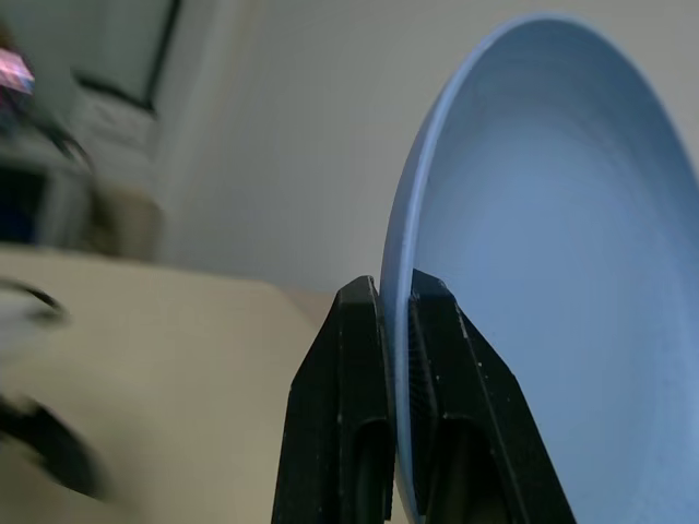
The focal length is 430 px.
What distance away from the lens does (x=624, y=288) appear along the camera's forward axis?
17.1 centimetres

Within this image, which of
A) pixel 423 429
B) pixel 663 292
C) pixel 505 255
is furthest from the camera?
pixel 663 292

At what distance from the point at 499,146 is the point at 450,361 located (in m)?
0.088

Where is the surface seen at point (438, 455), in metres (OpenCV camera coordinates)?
(0.013, 0.027, 0.061)

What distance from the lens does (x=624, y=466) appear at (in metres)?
0.154

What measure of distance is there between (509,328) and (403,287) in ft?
0.221

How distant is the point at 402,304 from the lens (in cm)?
7.5

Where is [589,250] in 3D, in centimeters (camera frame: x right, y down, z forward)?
(9.1, -0.5, 15.9)

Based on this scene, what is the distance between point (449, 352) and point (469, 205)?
0.067 metres

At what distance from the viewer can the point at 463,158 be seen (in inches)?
4.71

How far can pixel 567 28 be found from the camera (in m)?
0.125

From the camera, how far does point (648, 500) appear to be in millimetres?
152

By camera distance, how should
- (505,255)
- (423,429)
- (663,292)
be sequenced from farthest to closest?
1. (663,292)
2. (505,255)
3. (423,429)

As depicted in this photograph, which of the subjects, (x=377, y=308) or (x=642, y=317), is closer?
(x=377, y=308)

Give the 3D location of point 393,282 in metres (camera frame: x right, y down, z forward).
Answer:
(0.009, 0.003, 0.077)

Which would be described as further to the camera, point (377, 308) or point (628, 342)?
point (628, 342)

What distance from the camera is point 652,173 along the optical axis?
176 millimetres

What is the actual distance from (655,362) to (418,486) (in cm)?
15.9

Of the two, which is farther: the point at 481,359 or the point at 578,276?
the point at 578,276

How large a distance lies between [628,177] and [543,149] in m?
0.056

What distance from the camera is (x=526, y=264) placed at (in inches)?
5.37

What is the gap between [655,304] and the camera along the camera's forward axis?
0.179 m

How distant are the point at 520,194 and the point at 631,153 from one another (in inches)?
2.78
